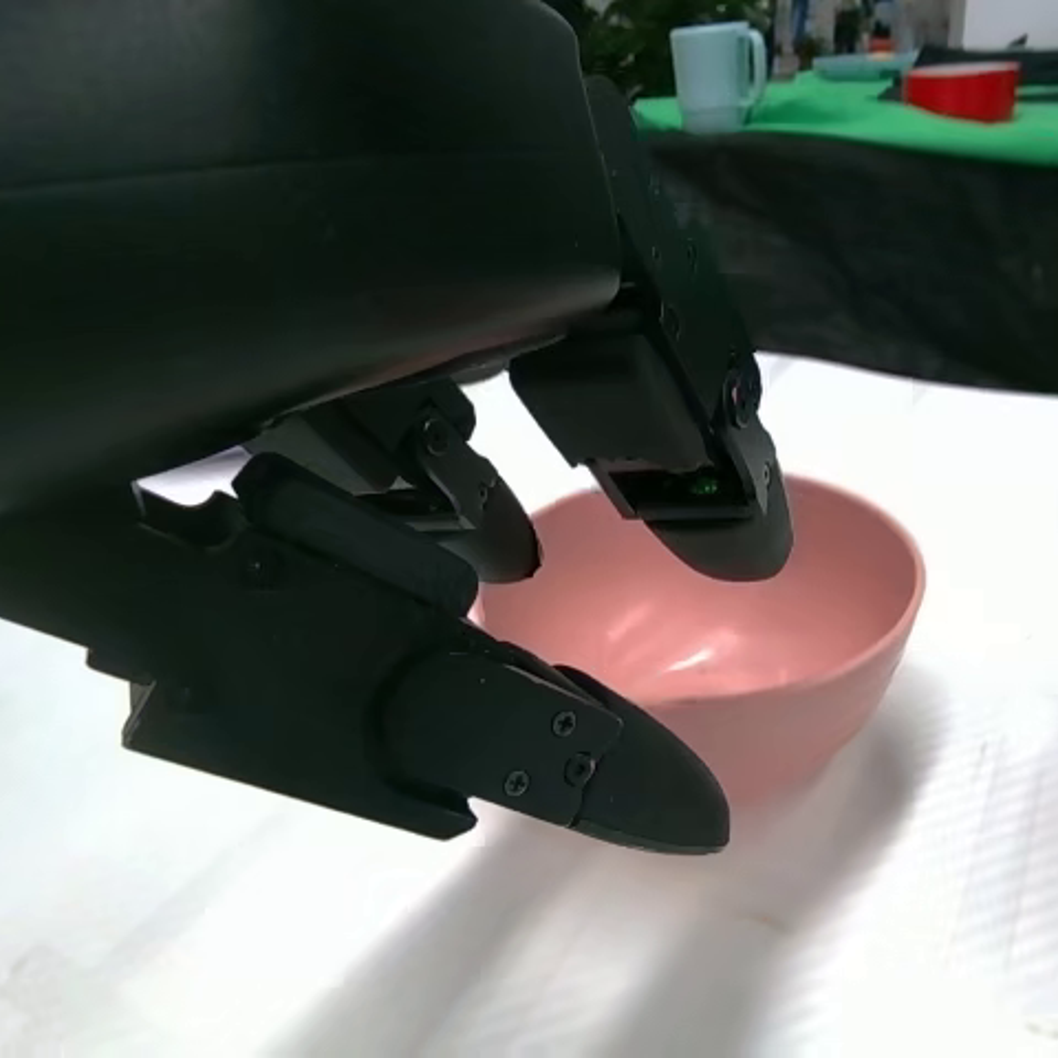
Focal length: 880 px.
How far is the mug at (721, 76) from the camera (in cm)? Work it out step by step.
Physical size: about 8.7 cm
Edges: (674, 82), (768, 72)
Size in pixels = sqrt((768 - 674)^2 + (82 - 72)^2) = 95 px
Distance = focal length * physical size / size in pixels = 880 * 8.7 / 95 = 80.6 cm
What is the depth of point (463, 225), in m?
0.071
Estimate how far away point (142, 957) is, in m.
0.206
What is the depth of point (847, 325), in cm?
78.7
